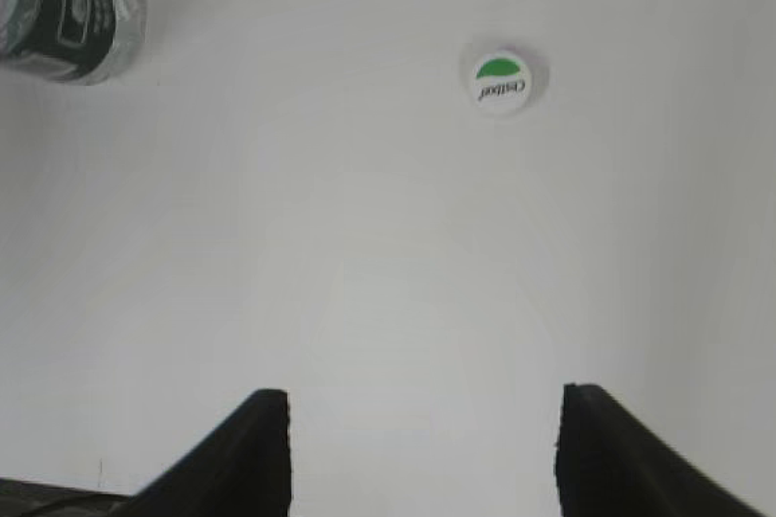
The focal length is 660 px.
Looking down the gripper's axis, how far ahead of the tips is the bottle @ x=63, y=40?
About 22.2 cm.
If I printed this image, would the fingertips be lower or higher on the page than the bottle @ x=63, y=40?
Lower.
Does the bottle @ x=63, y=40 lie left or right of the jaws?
Left.
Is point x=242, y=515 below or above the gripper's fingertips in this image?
Below.
